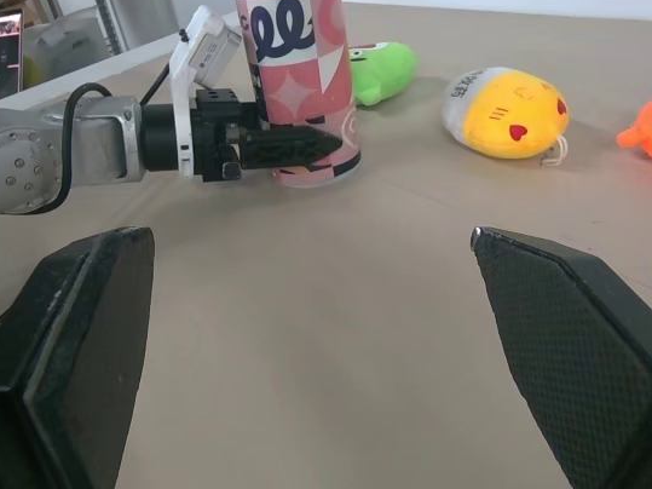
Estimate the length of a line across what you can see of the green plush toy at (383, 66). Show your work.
True size ≈ 5.2 cm
Opposite edges: (381, 42), (387, 98)
Apparent size = √((387 − 381)² + (98 − 42)²) = 56 px
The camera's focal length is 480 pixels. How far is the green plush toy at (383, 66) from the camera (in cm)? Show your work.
Depth = focal length × true size ÷ apparent size = 480 × 5.2 ÷ 56 = 44.6 cm
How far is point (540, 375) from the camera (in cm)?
7.8
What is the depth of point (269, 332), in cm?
24.1
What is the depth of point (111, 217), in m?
0.370
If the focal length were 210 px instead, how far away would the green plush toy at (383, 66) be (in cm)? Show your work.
Depth = focal length × true size ÷ apparent size = 210 × 5.2 ÷ 56 = 19.5 cm
